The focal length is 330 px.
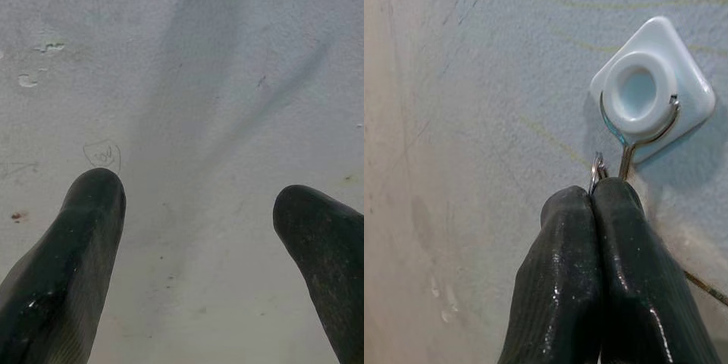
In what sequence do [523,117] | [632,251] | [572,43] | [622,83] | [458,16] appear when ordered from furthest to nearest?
[458,16]
[523,117]
[572,43]
[622,83]
[632,251]

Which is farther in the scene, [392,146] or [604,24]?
[392,146]

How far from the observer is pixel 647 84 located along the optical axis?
0.111 metres

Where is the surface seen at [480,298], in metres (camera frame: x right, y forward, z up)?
(-0.049, 0.251, -0.089)

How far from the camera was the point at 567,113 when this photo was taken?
15.0cm

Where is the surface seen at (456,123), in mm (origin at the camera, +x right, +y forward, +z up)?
(-64, 238, 42)

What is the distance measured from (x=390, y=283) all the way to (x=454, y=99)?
1.087ft

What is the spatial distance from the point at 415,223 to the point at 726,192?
313 mm

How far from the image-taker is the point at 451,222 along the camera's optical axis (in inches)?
10.72

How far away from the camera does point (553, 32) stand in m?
0.150

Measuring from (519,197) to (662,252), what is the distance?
0.132 m

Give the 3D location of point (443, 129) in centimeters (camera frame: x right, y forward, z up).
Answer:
(-7.8, 25.6, 4.0)

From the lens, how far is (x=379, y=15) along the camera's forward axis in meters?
0.325

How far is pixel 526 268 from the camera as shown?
65 mm

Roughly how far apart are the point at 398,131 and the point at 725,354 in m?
0.330

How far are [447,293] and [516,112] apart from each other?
20.0cm

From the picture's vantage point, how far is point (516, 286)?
64mm

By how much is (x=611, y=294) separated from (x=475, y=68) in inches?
7.16

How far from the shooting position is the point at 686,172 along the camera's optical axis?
11.0 centimetres

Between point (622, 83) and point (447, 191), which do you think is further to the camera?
point (447, 191)

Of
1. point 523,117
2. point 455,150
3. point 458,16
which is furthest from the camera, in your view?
point 455,150

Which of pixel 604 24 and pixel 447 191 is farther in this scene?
pixel 447 191

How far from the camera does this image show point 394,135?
350 millimetres
